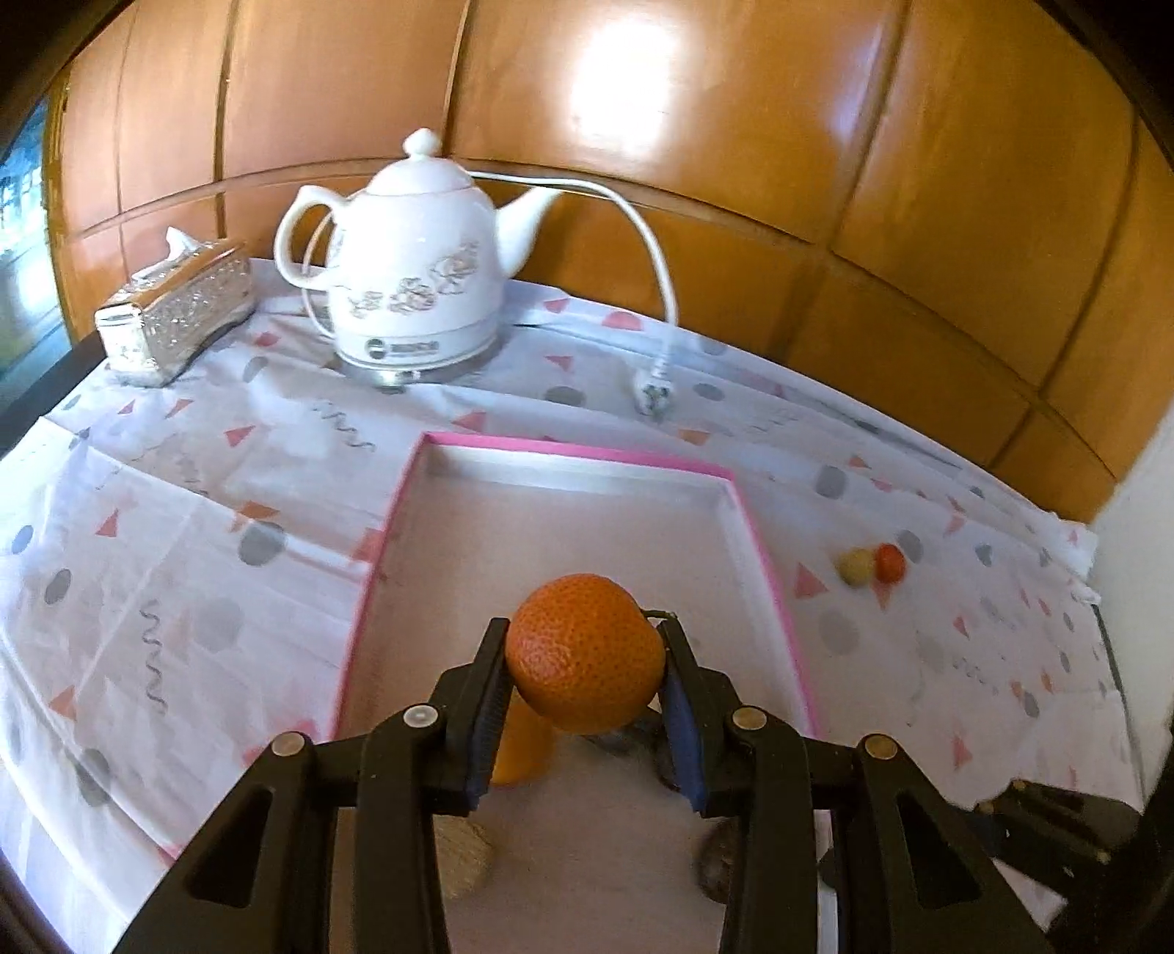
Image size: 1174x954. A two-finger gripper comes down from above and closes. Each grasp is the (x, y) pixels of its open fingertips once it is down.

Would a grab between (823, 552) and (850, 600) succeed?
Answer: No

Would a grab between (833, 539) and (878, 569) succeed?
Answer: No

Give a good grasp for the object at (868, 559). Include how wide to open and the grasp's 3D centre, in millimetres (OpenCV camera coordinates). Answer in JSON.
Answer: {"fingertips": [[831, 546], [874, 594]], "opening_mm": 47, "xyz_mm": [186, 41, 268]}

